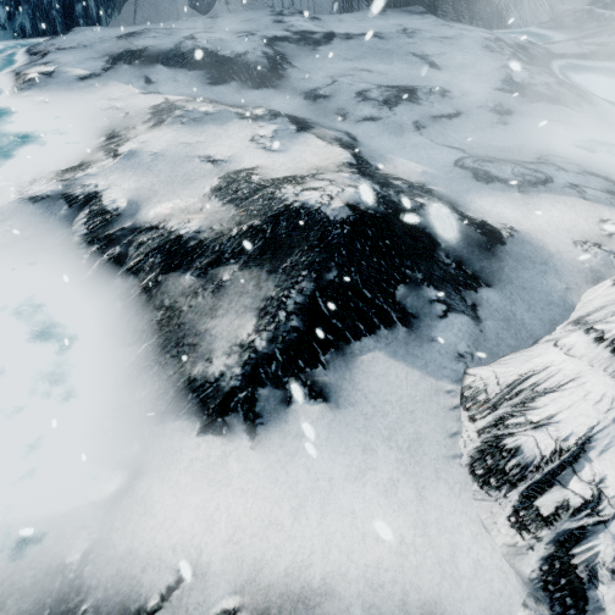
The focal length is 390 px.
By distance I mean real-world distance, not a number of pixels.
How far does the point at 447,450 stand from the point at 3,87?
12.3 meters

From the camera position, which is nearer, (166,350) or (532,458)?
(532,458)

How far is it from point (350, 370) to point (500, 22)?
20163mm

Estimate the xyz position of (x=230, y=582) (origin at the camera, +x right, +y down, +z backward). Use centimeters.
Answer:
(-53, 185, -258)

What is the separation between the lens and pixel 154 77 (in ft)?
31.2

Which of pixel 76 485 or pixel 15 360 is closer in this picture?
pixel 76 485

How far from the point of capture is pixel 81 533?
279 centimetres

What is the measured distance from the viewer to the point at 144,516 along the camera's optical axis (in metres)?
2.88

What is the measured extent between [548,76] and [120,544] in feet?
46.6

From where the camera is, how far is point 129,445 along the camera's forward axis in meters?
3.30

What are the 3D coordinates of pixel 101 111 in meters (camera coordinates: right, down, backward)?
(-4.47, -4.24, -8.25)

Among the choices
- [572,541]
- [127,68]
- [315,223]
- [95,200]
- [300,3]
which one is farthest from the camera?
[300,3]

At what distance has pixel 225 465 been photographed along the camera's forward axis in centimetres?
316

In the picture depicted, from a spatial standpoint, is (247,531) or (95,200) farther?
(95,200)

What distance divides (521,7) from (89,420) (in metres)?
23.6

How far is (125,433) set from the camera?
11.1 feet

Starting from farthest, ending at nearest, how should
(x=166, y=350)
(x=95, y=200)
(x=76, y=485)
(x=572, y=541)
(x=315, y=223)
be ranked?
(x=95, y=200), (x=315, y=223), (x=166, y=350), (x=76, y=485), (x=572, y=541)

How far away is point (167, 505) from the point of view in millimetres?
2946

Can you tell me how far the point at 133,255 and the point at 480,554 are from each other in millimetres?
4595

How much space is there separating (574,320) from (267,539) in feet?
12.5

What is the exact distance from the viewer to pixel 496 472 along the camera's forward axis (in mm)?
3072

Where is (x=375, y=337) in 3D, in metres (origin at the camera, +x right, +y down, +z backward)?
(0.67, 0.30, -3.98)

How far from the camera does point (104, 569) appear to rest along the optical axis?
8.53 feet
